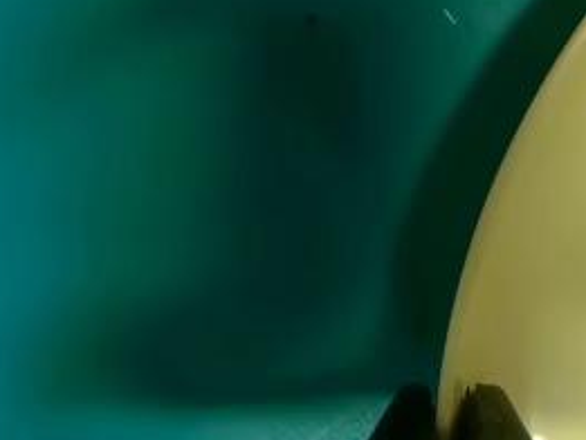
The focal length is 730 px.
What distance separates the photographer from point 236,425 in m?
0.110

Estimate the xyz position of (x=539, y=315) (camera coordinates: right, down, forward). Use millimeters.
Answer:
(34, 13, 98)

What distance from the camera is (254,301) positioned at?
0.344ft

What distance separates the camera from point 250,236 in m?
0.102

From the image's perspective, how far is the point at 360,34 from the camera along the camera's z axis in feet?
0.306

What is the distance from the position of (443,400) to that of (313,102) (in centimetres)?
4.5

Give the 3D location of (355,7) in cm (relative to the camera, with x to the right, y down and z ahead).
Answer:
(0.8, -2.7, 9.3)

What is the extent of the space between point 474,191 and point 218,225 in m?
0.035

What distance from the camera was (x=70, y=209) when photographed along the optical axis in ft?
0.343

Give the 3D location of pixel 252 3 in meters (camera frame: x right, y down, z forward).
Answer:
(-0.005, -0.028, 0.094)

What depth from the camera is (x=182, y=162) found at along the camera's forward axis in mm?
101

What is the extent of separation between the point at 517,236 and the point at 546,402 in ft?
0.081

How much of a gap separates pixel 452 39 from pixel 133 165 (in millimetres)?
45

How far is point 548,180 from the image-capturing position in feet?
0.308

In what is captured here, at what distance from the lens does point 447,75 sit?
0.093 meters

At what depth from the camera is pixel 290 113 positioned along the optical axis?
0.097 m

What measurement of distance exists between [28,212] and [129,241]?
0.044 feet
